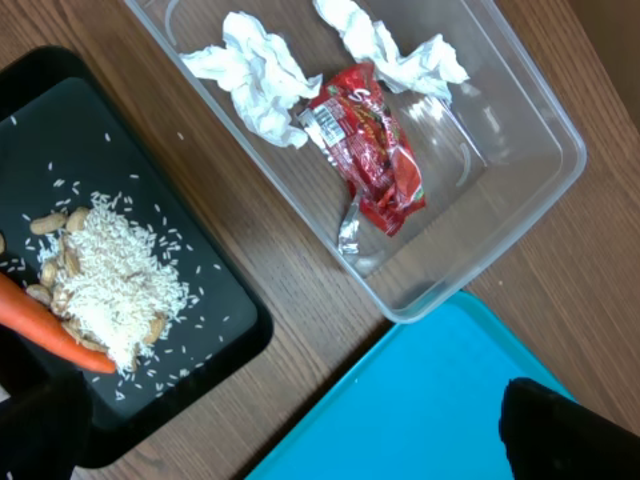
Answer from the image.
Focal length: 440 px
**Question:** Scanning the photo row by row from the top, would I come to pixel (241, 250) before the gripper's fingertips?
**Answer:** Yes

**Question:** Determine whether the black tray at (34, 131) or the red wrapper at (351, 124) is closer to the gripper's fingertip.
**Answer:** The red wrapper

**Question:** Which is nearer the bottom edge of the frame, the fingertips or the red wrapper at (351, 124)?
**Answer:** The fingertips

